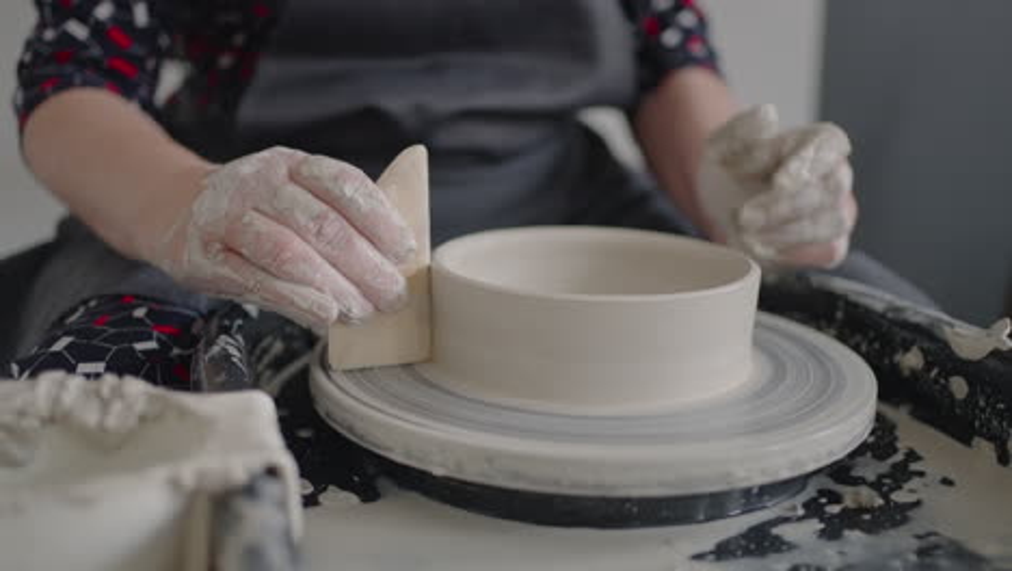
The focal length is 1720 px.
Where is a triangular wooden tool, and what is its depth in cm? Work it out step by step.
Location: (416, 314)
Edge pixels: (375, 366), (424, 148)
Apparent size = sqrt((424 - 375)^2 + (366 - 148)^2) = 223 px
Actual size ≈ 13.7 cm
Distance = focal length * actual size / apparent size = 1720 * 13.7 / 223 = 105.7 cm
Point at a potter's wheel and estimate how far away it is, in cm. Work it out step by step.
Location: (615, 448)
Edge pixels: (329, 422), (870, 427)
Apparent size = sqrt((870 - 329)^2 + (427 - 422)^2) = 541 px
Actual size ≈ 30.5 cm
Distance = focal length * actual size / apparent size = 1720 * 30.5 / 541 = 97.0 cm
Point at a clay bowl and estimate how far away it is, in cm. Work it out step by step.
Location: (589, 319)
Edge pixels: (433, 314), (753, 323)
Apparent size = sqrt((753 - 433)^2 + (323 - 314)^2) = 320 px
Actual size ≈ 18.9 cm
Distance = focal length * actual size / apparent size = 1720 * 18.9 / 320 = 101.6 cm
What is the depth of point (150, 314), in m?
1.123
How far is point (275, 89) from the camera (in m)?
1.333
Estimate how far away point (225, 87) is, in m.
1.434
